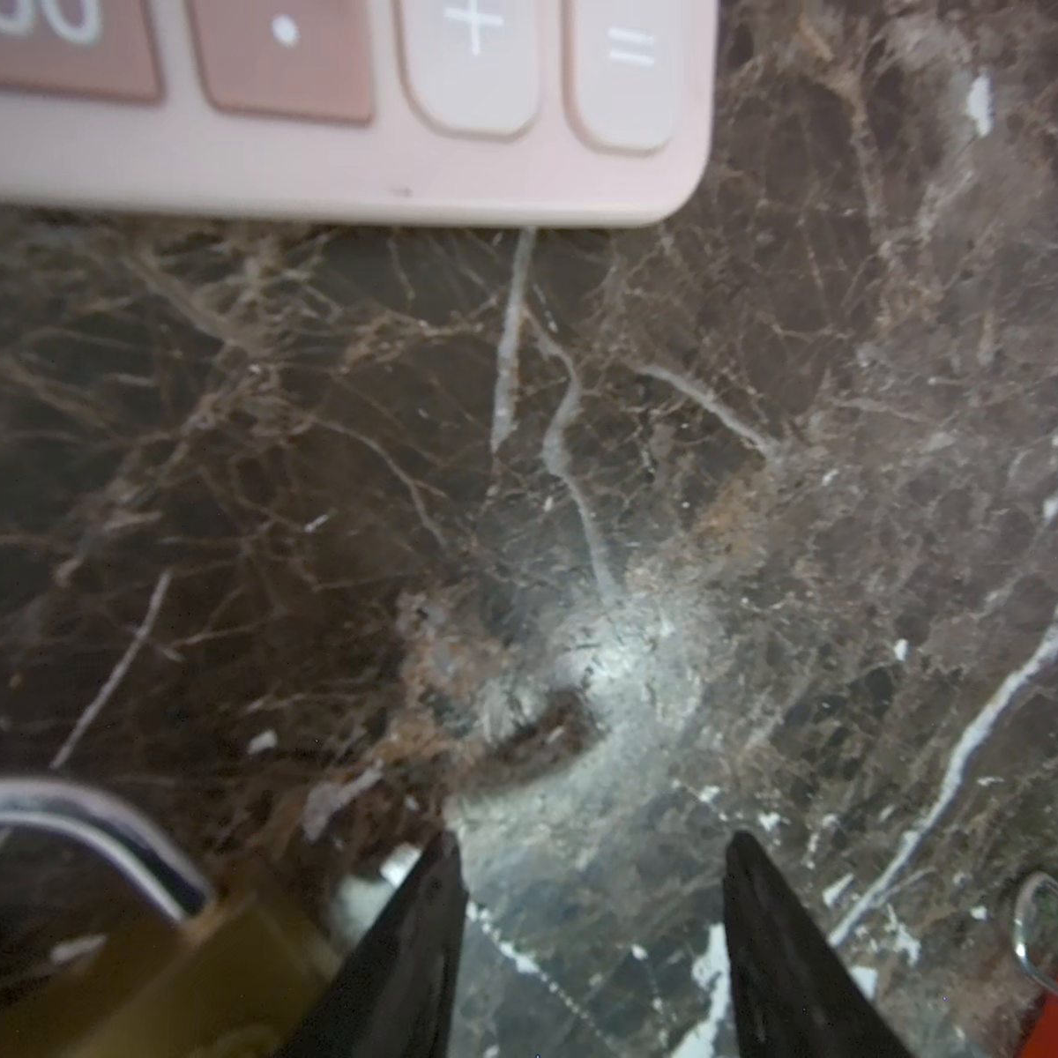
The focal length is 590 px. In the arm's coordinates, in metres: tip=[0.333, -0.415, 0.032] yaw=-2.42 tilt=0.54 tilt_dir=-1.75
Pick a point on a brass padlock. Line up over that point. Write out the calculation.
Brass padlock: at (203, 982)
Going straight down, the gripper lands at: (538, 802)
Error right in the image ~ -0.052 m
Error up in the image ~ -0.003 m
Image right, in the arm's axes = (cos(yaw), sin(yaw)) = (cos(-2.42), sin(-2.42)) = (-0.751, -0.661)
Image up, in the arm's axes = (-sin(yaw), cos(yaw)) = (0.661, -0.751)
Move = error right * image right + error up * image up = -0.052 * (-0.751, -0.661) + (-0.003) * (0.661, -0.751) = (0.037, 0.037) m
Goal = tip + move = (0.333, -0.415) + (0.037, 0.037) = (0.370, -0.378) m
Distance to move = sqrt(0.037**2 + 0.037**2) = 0.052 m
Lined up already (within 0.02 m)? 0.052 >= 0.02, so no
